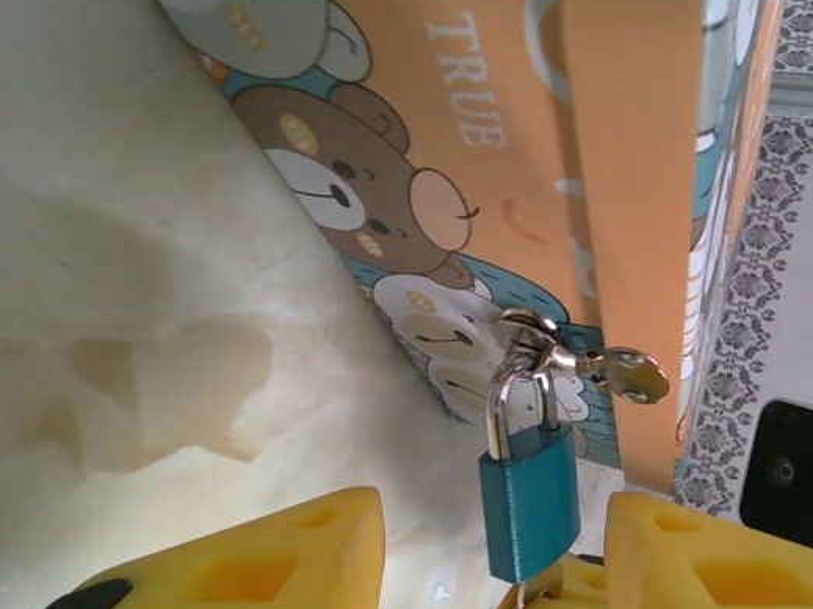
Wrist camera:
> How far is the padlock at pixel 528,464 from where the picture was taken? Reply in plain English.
The camera is 11.8cm from the padlock at pixel 528,464.
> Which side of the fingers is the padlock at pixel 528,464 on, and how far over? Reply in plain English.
0.7cm to the right to line up with the padlock at pixel 528,464.
